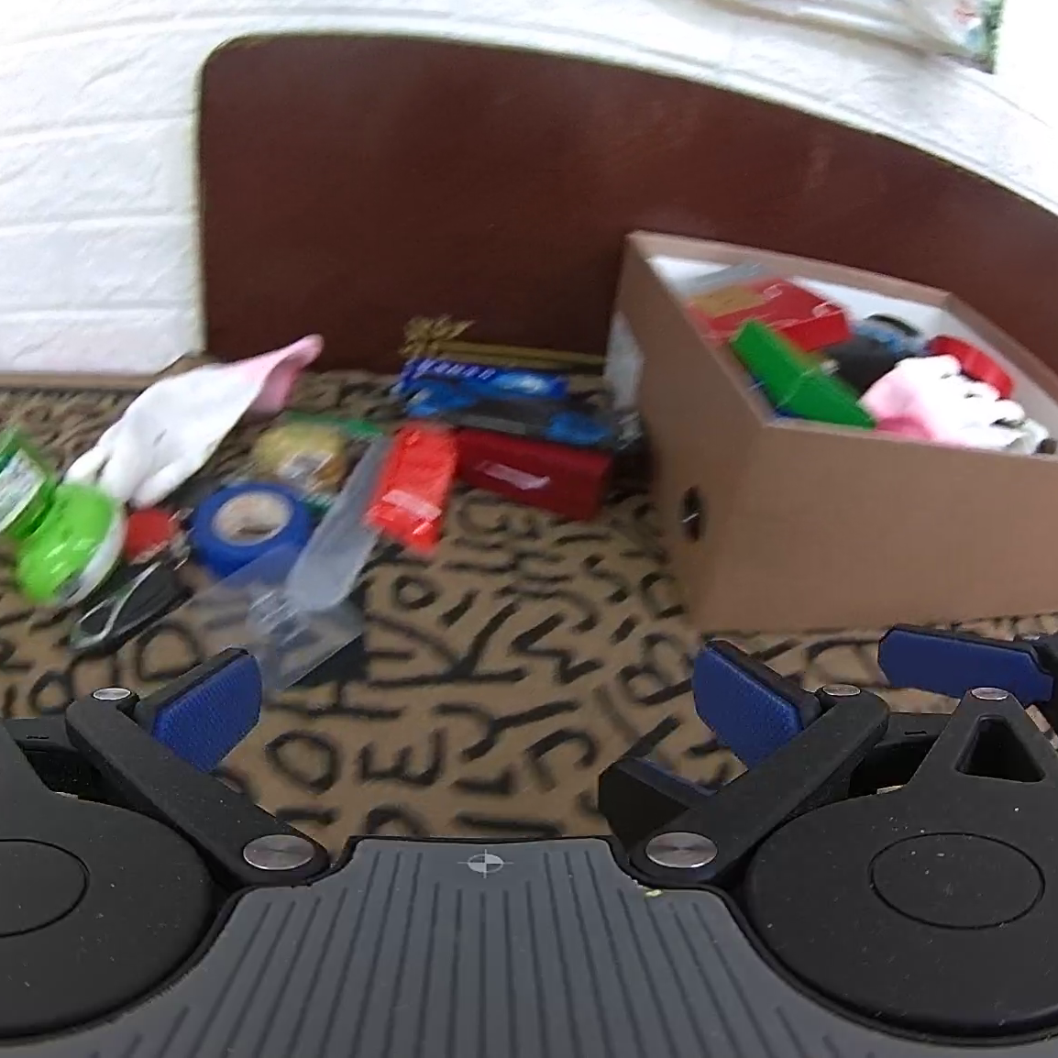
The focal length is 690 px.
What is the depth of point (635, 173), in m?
0.442
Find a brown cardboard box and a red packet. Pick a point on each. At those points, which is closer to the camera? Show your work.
Brown cardboard box: at (790, 525), depth ~ 27.3 cm
Red packet: at (408, 505), depth ~ 34.4 cm
Compare the depths: 27.3 < 34.4
Closer: brown cardboard box
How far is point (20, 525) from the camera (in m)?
0.250
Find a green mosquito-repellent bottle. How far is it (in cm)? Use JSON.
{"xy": [67, 530], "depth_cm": 26.3}
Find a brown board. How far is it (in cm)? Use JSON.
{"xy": [383, 182], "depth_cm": 43.9}
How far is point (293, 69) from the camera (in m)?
0.390
